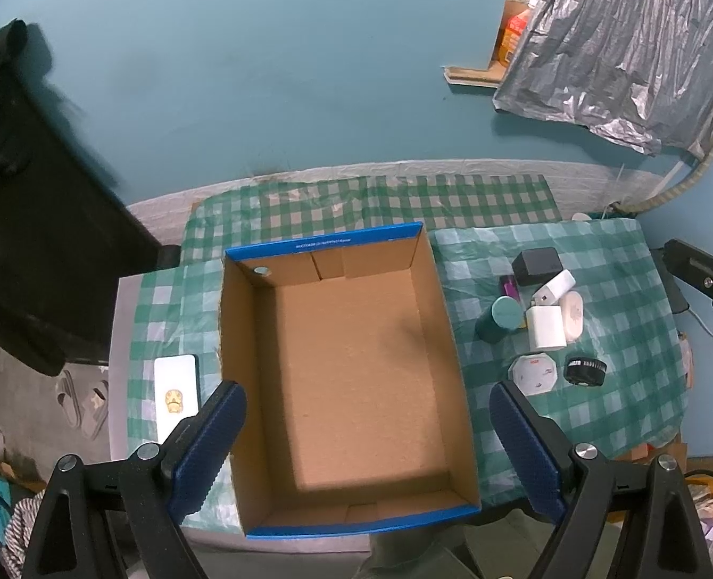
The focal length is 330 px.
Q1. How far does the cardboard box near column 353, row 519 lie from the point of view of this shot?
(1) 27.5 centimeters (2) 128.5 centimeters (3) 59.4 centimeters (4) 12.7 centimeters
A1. 1

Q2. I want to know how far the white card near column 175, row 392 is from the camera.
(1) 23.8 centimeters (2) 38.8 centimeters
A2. 2

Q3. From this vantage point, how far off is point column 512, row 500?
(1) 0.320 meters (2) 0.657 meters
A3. 1

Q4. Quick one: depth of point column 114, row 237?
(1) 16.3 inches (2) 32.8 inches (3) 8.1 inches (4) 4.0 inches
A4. 2

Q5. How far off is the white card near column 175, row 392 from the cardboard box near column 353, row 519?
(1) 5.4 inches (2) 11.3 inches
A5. 2

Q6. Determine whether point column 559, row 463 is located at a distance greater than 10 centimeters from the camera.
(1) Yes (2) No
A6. 2

